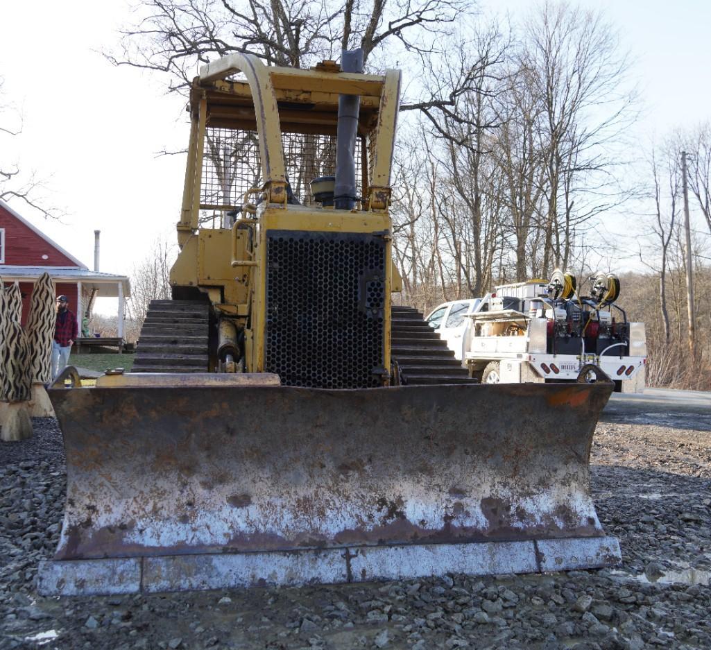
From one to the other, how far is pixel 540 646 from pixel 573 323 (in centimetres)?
903

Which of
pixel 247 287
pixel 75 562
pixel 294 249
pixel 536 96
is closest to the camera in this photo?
pixel 75 562

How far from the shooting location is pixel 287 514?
11.7ft

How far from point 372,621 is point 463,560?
69cm

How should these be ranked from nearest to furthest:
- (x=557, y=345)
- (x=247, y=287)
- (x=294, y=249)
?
(x=294, y=249)
(x=247, y=287)
(x=557, y=345)

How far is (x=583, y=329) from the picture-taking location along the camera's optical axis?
450 inches

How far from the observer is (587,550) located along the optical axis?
371 cm

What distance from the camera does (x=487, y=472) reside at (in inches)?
150

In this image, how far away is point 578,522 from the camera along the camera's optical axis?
379cm

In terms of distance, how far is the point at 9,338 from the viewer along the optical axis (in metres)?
8.27

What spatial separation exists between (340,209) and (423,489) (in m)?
1.83

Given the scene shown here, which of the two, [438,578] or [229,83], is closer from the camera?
[438,578]

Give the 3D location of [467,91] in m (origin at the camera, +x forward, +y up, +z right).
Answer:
(20.31, 6.51, 3.12)

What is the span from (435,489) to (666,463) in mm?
4581

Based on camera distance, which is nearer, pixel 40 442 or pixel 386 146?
pixel 386 146

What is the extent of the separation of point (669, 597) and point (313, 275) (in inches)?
96.5

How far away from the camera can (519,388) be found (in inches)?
149

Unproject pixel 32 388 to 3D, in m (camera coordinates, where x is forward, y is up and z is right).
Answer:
(8.62, -0.75, -3.82)

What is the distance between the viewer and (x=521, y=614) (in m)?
3.15

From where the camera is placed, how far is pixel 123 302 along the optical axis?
27.3m

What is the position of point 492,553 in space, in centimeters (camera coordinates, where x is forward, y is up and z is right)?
(359, -113, 68)

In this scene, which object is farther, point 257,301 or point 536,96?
point 536,96

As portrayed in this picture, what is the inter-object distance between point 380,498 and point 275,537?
56cm
